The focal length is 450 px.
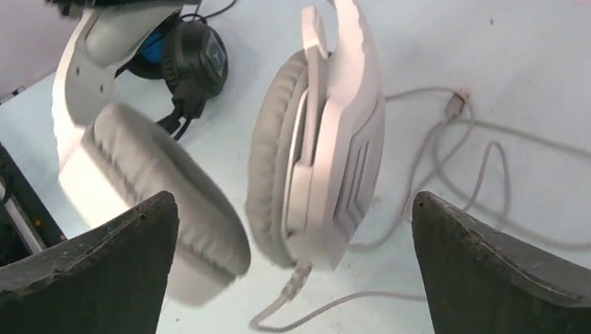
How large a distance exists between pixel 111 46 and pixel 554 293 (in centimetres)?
27.4

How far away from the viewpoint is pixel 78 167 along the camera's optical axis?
0.201m

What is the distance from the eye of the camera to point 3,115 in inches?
24.93

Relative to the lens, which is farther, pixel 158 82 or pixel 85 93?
pixel 158 82

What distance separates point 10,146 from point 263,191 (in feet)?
1.804

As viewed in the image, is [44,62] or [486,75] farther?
[44,62]

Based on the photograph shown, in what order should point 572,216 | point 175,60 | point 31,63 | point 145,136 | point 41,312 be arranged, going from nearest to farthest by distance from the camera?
point 41,312, point 145,136, point 572,216, point 175,60, point 31,63

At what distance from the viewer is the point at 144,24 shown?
11.27 inches

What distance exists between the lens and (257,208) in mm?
193

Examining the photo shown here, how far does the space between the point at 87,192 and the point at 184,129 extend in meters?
0.346

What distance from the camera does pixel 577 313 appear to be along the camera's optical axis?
2.43 inches

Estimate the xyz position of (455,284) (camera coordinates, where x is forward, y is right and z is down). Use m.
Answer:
(0.109, 0.038, 0.028)

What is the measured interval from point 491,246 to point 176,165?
0.164m

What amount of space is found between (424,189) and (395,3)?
325 mm

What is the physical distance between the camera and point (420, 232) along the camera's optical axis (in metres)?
0.140

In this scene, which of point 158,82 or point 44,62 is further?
point 44,62

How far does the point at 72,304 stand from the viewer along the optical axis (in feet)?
0.267

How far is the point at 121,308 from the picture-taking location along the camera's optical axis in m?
0.103

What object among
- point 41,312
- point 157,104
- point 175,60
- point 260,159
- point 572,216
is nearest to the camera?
point 41,312

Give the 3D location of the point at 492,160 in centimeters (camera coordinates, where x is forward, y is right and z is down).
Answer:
(49.7, 21.8, -0.8)

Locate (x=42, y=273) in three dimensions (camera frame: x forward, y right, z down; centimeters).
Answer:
(8.2, -4.6, 2.0)

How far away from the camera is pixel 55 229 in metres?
0.522

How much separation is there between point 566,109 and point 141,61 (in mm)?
535
